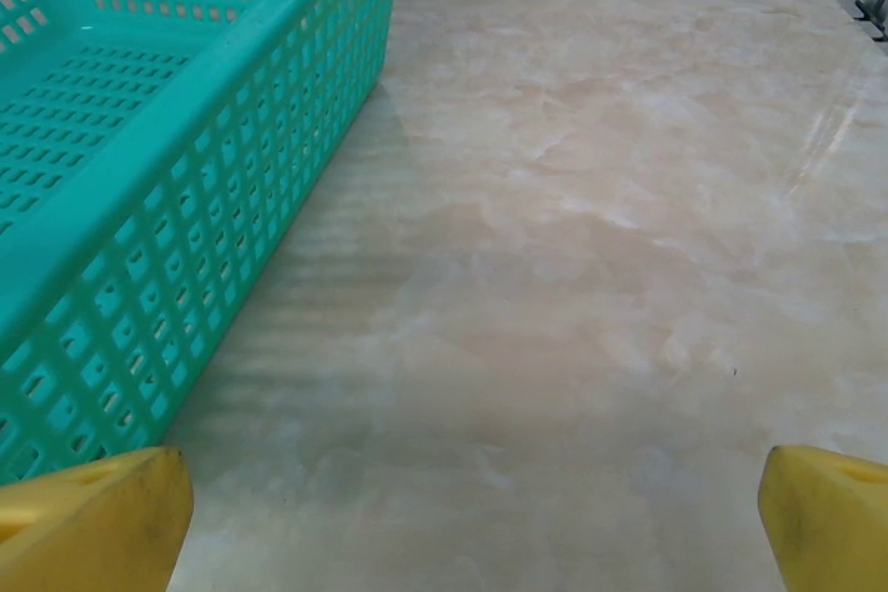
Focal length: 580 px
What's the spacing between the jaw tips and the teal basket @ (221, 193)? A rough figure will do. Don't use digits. eleven centimetres
